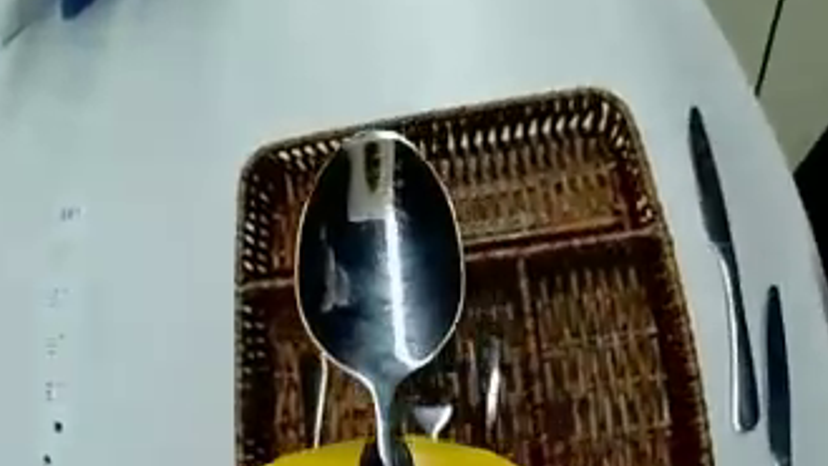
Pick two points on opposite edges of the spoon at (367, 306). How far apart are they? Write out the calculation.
Physical span ≈ 4.0 cm
Opposite edges: (300, 306), (461, 306)
Apparent span = 461 − 300 = 161 px
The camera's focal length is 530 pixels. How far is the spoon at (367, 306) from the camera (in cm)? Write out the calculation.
Distance = focal length × physical span ÷ apparent span = 530 × 4.0 ÷ 161 = 13.2 cm
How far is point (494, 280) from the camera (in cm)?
30.7
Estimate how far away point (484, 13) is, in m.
0.413
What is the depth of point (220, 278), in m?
0.378
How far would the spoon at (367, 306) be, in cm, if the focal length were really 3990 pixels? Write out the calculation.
Distance = focal length × physical span ÷ apparent span = 3990 × 4.0 ÷ 161 = 99.1 cm
